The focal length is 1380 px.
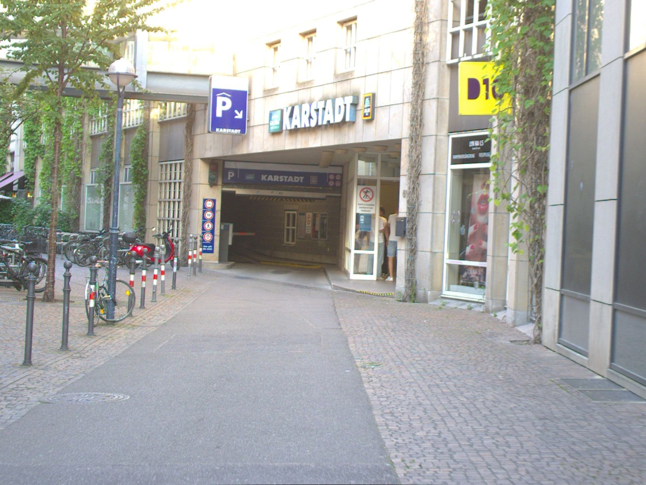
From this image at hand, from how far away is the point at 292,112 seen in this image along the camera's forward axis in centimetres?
3463

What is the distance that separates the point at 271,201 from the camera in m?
51.2

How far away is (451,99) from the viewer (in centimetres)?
2673

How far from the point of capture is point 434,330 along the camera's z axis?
784 inches

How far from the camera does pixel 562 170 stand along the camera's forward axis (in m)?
17.7

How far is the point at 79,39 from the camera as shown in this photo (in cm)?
2516

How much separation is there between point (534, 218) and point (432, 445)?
463 inches

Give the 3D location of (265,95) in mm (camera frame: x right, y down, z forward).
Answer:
(-1519, -3889, 36819)

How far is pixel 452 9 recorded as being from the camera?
26.7 metres

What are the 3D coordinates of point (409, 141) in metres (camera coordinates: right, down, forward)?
(1.83, -2.12, 29.27)

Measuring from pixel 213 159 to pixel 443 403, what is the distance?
1175 inches

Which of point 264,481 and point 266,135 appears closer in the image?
point 264,481

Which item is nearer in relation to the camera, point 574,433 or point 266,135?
point 574,433

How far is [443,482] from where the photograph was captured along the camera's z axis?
8.26 metres

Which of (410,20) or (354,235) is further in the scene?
(354,235)

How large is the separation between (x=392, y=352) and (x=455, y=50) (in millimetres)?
11449

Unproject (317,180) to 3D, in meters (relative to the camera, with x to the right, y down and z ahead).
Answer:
(-0.16, -1.85, 41.37)

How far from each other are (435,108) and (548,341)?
10.1 meters

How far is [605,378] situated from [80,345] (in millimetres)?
6476

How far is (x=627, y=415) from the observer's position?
11.0 m

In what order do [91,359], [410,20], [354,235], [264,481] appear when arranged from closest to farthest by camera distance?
[264,481], [91,359], [410,20], [354,235]

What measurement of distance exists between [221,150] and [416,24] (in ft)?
43.1

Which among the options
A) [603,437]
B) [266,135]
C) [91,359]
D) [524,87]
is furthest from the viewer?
[266,135]
